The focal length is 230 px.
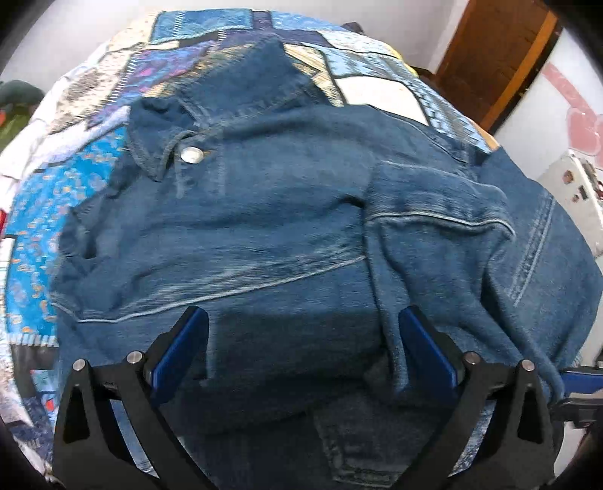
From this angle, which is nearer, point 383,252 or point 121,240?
point 383,252

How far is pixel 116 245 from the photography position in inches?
6.28

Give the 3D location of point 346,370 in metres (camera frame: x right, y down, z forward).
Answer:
(0.024, 0.067, 0.107)

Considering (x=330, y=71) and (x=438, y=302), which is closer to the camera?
(x=438, y=302)

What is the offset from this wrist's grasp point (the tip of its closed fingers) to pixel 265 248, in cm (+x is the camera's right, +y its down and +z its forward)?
(-2.2, -3.1, 0.8)

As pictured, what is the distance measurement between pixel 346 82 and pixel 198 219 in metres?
0.229

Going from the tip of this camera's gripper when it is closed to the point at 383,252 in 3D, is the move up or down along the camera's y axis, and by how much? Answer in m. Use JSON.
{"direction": "up", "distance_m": 0.029}

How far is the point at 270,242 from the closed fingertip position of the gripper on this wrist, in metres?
0.042

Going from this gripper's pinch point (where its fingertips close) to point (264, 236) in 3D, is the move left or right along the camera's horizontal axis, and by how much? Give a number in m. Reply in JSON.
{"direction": "left", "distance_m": 0.023}

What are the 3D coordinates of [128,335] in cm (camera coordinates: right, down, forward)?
(-12.1, 6.5, 11.8)

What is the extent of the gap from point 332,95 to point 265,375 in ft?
0.852

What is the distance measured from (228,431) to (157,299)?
8.8 cm

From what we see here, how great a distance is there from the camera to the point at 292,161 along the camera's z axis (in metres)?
0.170

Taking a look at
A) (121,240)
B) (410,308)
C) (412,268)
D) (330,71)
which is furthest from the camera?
(330,71)

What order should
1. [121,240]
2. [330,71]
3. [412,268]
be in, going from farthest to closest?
[330,71], [121,240], [412,268]

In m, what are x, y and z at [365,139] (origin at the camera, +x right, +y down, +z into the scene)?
(0.054, -0.088, 0.178)

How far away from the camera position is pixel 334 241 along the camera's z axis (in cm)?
14.3

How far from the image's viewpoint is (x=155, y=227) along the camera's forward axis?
12.9 centimetres

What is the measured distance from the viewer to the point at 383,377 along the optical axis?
102mm

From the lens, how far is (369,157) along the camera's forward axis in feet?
0.563

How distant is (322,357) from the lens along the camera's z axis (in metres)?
0.110

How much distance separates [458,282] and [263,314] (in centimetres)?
11.1

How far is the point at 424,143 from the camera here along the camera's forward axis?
181 mm

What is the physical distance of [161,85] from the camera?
0.663 ft

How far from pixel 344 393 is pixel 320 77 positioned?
11.93 inches

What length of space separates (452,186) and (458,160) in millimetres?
108

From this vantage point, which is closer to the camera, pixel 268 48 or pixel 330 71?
pixel 268 48
